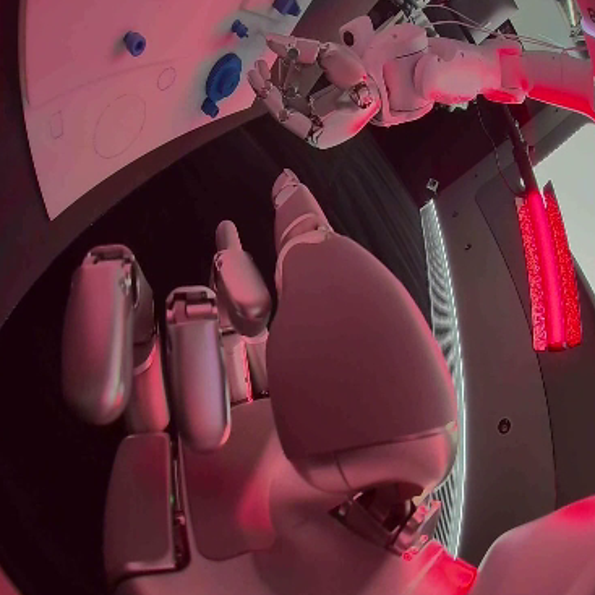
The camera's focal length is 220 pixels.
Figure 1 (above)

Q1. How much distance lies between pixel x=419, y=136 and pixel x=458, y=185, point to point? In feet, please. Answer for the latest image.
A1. 2.9 ft

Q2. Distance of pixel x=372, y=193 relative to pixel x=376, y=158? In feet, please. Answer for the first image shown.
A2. 2.7 ft

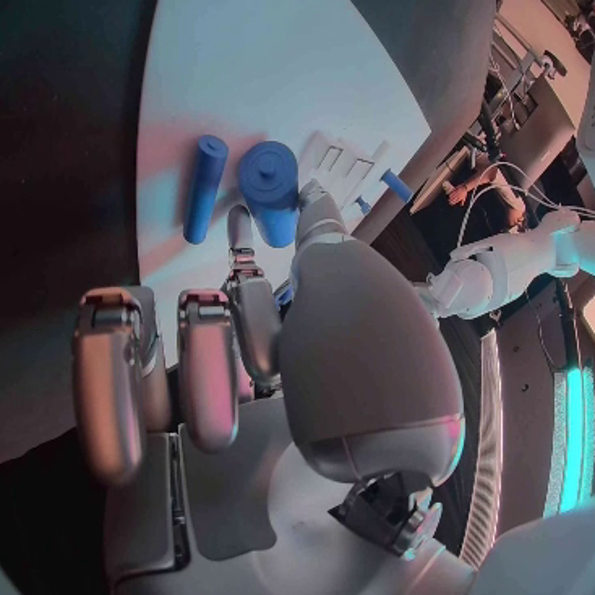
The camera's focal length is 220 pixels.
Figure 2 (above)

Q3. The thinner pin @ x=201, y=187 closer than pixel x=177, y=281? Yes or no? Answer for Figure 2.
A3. yes

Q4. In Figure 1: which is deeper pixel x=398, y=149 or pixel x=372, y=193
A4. pixel x=398, y=149

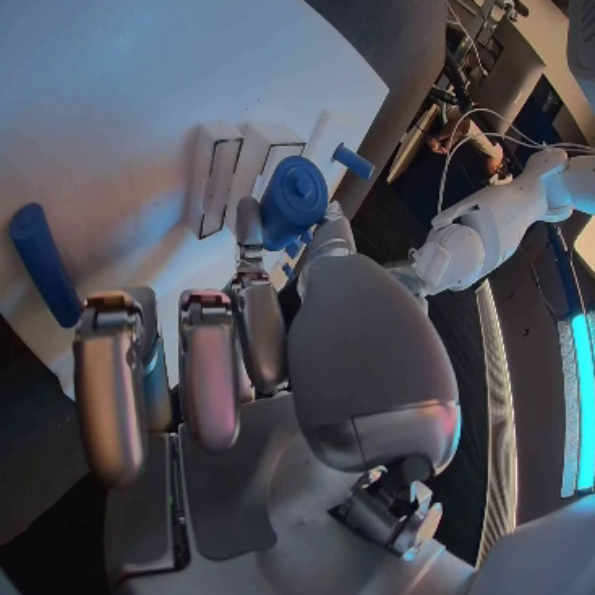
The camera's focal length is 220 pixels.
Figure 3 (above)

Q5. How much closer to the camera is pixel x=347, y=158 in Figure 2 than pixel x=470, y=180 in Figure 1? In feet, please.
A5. 7.7 ft

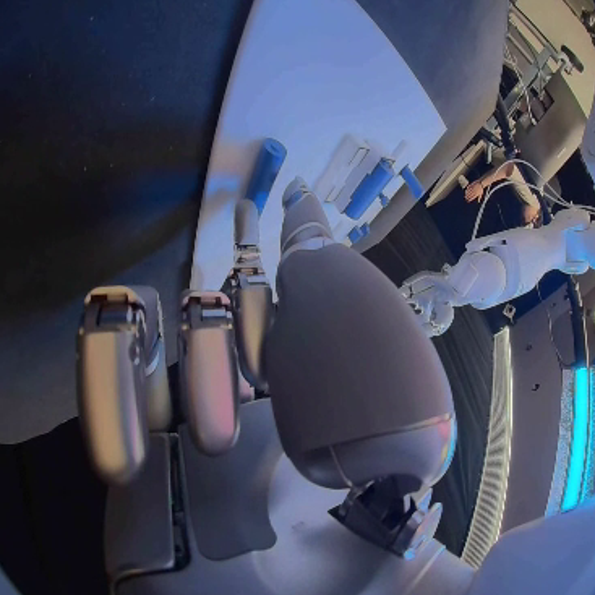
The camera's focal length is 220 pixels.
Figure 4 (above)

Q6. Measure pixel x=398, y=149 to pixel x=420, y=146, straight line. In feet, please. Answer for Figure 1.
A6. 1.2 ft

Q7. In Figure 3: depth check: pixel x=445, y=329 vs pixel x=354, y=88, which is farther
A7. pixel x=445, y=329

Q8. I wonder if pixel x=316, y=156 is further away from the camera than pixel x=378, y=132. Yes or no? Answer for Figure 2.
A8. no

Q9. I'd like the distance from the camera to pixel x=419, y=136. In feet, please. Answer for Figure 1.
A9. 8.1 ft

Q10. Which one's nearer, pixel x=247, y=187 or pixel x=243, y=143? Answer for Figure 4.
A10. pixel x=243, y=143

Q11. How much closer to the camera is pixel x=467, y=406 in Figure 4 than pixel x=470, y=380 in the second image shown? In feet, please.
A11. 1.4 ft

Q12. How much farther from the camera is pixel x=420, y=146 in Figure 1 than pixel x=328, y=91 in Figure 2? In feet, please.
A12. 8.0 ft

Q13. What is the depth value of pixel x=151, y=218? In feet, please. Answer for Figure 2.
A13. 0.3 ft

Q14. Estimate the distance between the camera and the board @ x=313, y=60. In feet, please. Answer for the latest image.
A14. 0.3 ft

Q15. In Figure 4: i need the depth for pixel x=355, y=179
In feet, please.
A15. 0.6 ft

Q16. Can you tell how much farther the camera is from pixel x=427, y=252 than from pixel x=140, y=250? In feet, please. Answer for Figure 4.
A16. 6.0 ft

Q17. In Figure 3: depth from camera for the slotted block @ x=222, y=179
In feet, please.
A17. 0.3 ft

